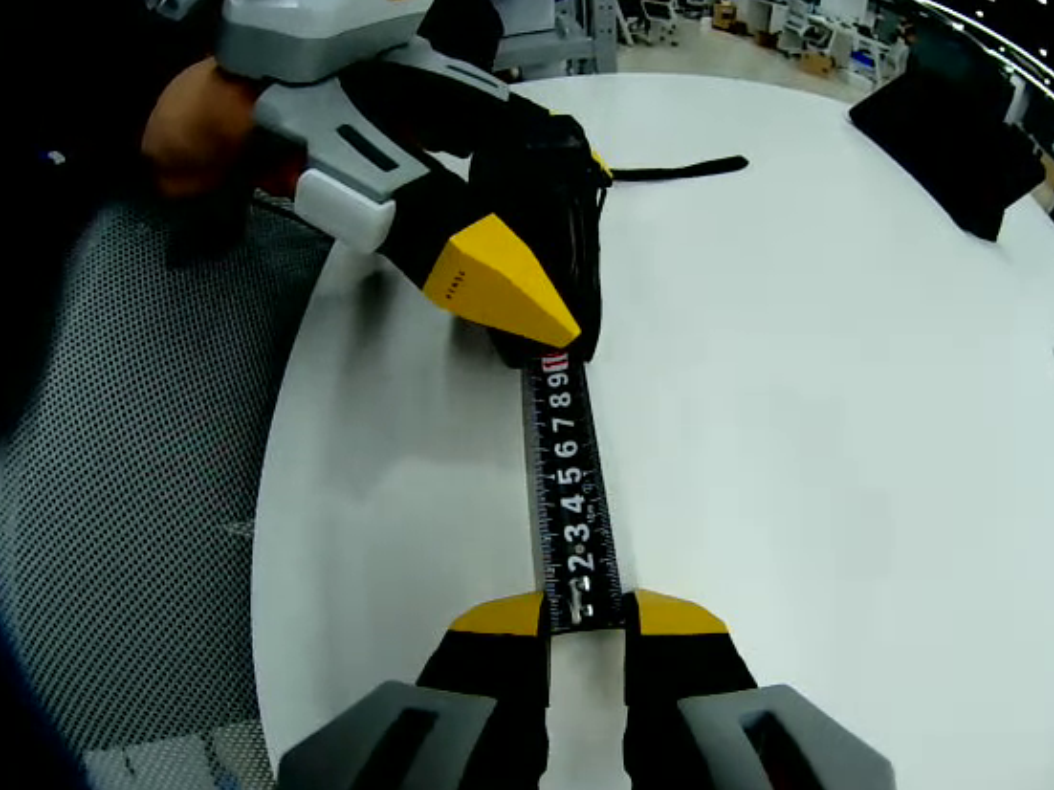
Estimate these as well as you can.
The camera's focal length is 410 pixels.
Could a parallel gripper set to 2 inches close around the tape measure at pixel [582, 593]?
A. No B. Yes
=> B
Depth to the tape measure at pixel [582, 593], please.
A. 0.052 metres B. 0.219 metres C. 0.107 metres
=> C
